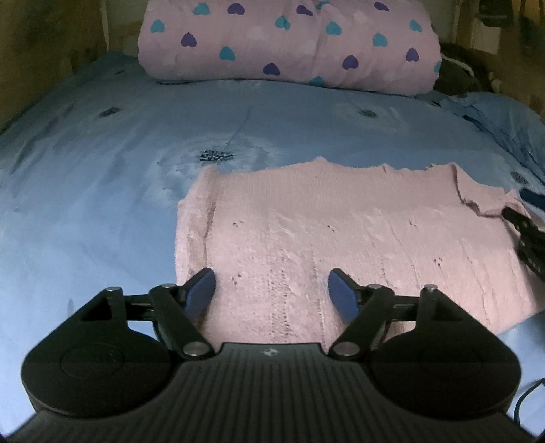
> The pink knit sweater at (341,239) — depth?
about 7.3 inches
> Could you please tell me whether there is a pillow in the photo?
Yes, there is.
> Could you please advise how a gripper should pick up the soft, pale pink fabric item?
Pinch a folded edge gently and lift slowly so the fabric doesn't snag or stretch.
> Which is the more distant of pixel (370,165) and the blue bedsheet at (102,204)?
pixel (370,165)
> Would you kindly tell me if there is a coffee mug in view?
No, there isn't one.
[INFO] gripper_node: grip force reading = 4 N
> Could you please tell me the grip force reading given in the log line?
4 N
